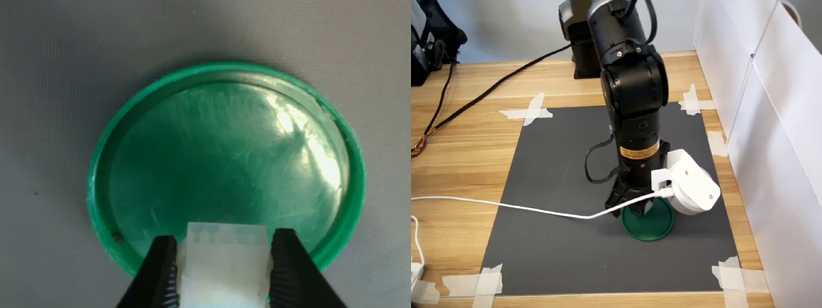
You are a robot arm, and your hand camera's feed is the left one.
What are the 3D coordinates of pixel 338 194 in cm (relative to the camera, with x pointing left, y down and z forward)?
(-4.7, 1.4, 14.5)

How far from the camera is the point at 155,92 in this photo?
0.130 m

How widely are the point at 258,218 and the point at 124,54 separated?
75mm

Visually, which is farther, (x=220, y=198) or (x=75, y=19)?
(x=220, y=198)

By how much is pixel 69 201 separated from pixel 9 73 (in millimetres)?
49

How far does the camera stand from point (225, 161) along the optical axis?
0.141 meters

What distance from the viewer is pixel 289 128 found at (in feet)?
0.444

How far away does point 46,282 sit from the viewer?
16.5cm

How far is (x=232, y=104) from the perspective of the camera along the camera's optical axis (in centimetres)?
13.3

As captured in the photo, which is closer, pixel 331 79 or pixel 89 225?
pixel 331 79

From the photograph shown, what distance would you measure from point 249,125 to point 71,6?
0.067 meters

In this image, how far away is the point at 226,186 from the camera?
0.145m

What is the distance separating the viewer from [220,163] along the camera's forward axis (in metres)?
0.141

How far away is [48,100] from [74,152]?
0.77 inches

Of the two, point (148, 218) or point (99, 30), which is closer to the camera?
point (99, 30)

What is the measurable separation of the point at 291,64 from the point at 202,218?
0.063m

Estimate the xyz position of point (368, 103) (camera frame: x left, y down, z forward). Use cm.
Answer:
(-5.4, -1.7, 13.5)

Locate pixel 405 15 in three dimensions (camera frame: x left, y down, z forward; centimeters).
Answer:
(-6.1, -4.2, 12.5)

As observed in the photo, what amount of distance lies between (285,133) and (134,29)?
0.059 metres

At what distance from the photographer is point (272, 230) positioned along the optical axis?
15.0 centimetres

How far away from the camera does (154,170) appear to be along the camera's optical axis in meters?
0.142
